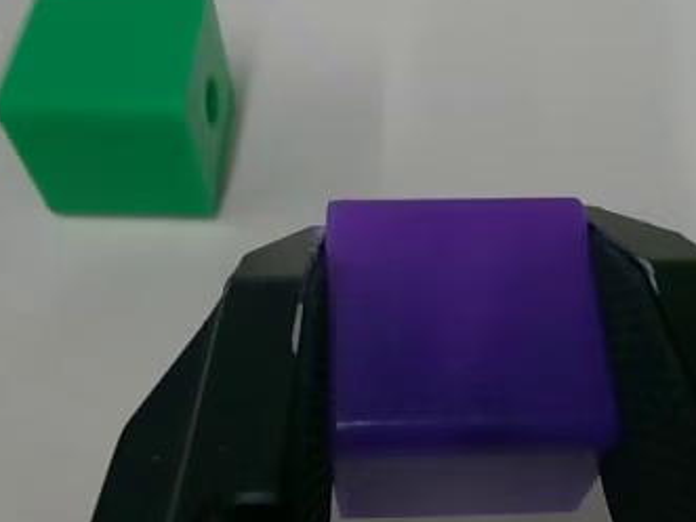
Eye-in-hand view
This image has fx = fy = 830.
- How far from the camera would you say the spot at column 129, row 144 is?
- about 0.127 m
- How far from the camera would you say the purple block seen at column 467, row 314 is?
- about 0.082 m
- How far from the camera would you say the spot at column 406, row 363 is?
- about 0.081 m
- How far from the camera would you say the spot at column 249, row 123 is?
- about 0.157 m
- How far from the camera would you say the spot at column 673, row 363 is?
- about 0.066 m
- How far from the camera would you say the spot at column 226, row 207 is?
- about 0.147 m
